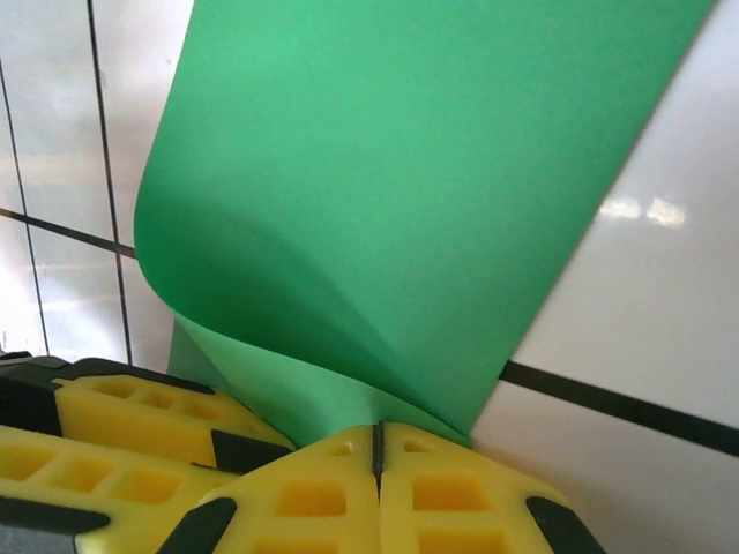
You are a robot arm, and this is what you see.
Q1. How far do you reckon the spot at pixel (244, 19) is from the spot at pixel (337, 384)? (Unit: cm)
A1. About 8.3 cm.

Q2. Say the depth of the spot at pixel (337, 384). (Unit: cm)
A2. It's about 9.8 cm away.

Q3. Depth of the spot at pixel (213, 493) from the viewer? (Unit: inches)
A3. About 2.6 in from the camera.

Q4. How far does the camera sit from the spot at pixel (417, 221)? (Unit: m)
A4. It's 0.082 m away.

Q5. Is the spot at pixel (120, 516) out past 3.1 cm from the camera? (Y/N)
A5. Y

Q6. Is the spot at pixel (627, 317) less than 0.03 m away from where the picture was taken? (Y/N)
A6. N

